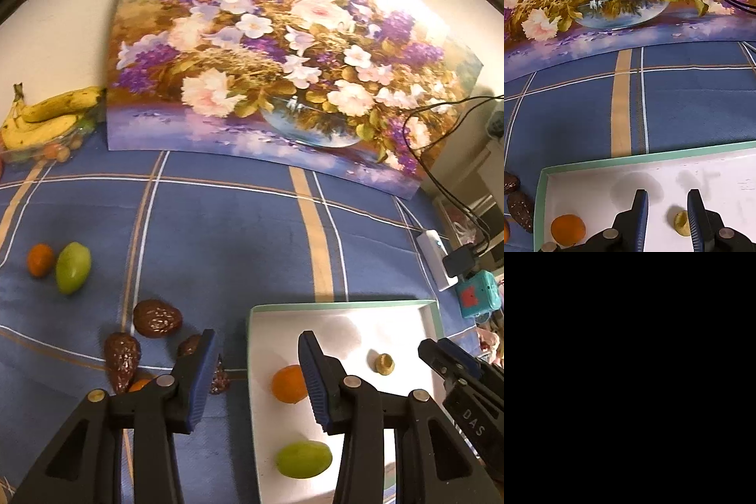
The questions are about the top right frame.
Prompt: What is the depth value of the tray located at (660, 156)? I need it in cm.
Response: 21.2 cm, roughly.

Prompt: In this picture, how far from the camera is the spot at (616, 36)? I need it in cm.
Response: 35.1 cm or so.

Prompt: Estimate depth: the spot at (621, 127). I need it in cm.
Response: Depth: 26.5 cm.

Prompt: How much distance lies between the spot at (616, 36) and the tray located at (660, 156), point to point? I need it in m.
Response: Somewhere around 0.250 m.

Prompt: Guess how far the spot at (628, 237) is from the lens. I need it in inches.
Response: About 2.9 in.

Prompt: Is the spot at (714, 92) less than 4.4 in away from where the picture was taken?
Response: No.

